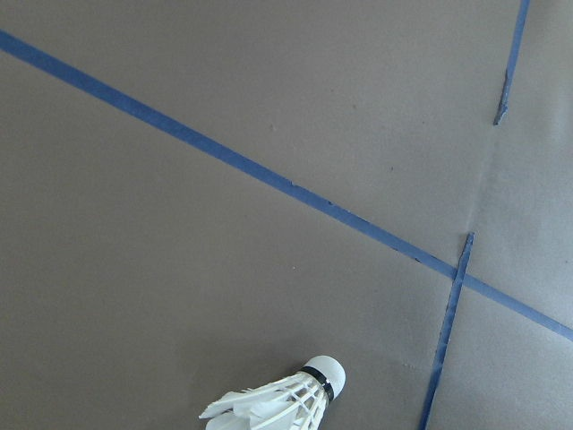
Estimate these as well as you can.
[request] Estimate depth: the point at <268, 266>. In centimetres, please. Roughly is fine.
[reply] 27
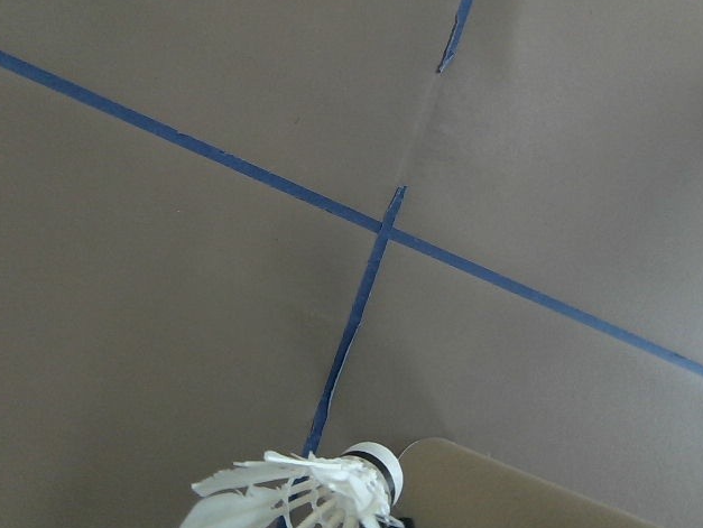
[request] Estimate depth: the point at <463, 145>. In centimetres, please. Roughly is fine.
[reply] 44
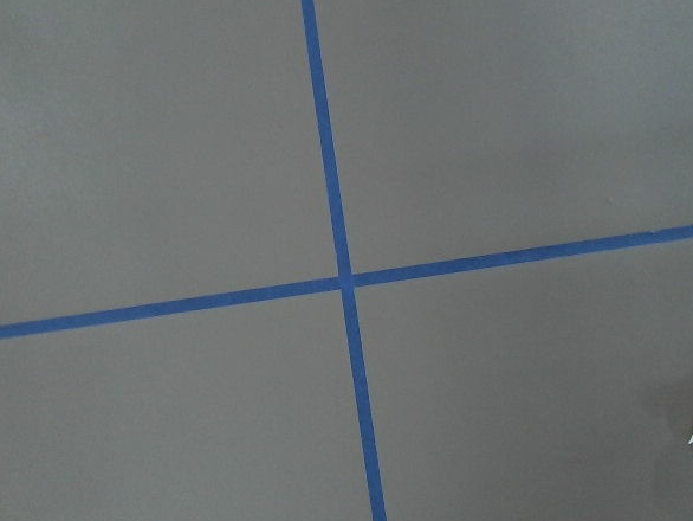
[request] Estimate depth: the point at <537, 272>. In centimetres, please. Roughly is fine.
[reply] 42
